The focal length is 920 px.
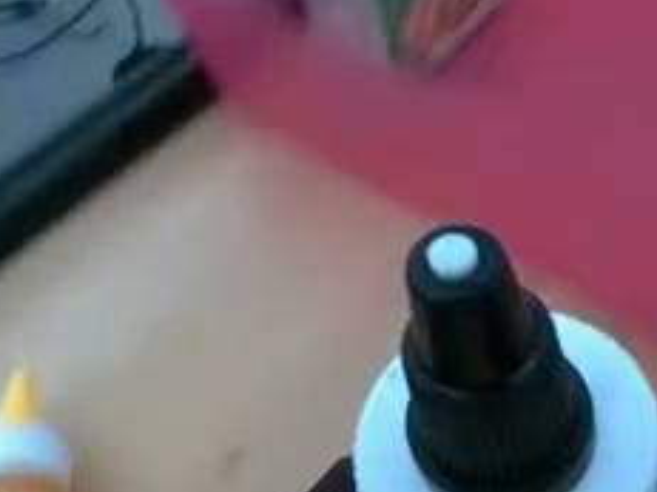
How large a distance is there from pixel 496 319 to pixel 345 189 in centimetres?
25.6

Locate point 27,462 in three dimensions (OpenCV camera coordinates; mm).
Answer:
(-75, 55, 238)

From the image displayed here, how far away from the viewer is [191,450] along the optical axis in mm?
264

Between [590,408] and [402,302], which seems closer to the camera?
[590,408]

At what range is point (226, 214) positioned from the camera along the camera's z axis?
328mm

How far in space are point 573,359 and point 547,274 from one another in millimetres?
193

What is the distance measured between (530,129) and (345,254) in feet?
0.271

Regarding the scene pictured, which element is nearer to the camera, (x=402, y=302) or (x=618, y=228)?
(x=618, y=228)

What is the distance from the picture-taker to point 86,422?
280mm

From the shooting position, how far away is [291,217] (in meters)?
0.320

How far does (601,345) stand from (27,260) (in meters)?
0.284

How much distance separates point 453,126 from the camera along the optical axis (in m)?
0.247

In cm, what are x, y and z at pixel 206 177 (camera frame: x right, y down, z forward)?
(-4.3, -2.4, 34.3)

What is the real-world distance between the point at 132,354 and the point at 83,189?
7.8cm

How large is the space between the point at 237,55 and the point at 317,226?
61mm

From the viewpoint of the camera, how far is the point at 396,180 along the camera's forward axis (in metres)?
0.298

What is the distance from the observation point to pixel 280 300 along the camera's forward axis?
29.6 cm

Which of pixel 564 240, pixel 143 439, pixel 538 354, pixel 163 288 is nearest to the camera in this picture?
pixel 538 354

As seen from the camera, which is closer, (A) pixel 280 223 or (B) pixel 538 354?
(B) pixel 538 354

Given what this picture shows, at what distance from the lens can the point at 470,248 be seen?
6.8cm

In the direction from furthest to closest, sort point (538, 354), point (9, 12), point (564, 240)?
1. point (9, 12)
2. point (564, 240)
3. point (538, 354)

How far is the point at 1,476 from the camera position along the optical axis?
232mm

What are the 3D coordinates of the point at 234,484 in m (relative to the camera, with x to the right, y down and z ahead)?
(-0.025, 0.066, 0.253)
